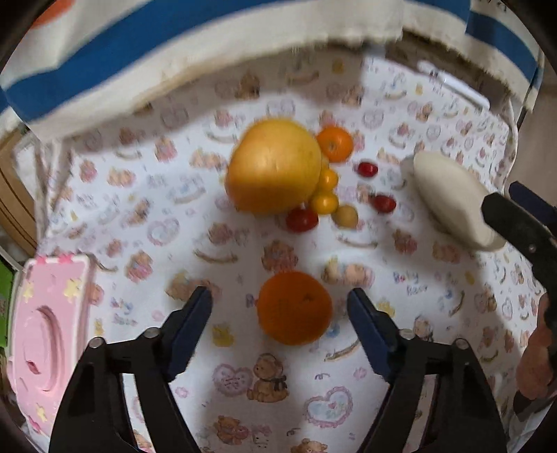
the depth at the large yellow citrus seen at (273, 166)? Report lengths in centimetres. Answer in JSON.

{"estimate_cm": 14.8}

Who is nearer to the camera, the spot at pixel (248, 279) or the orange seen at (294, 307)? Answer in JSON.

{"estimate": "orange seen at (294, 307)"}

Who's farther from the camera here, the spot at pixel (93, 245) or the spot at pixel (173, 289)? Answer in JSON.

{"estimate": "spot at pixel (93, 245)"}

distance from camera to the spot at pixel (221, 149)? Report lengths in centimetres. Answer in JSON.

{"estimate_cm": 25.4}

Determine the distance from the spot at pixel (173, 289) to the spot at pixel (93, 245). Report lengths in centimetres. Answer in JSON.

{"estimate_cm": 14.4}

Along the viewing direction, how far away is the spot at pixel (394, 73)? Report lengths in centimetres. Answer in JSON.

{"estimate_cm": 18.8}

